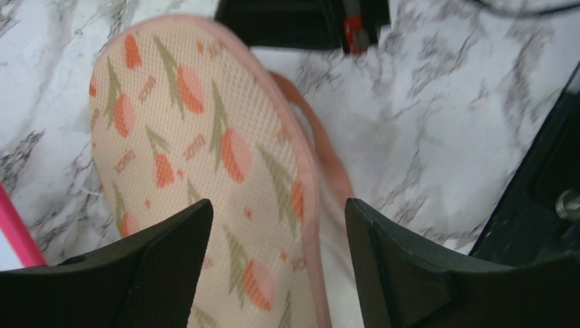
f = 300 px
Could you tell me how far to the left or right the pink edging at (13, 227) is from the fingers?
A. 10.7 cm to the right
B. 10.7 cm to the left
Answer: B.
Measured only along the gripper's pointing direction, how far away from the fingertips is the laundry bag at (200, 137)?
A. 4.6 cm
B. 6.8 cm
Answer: A.
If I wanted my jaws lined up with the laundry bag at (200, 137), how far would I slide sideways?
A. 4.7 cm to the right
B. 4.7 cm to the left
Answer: B.
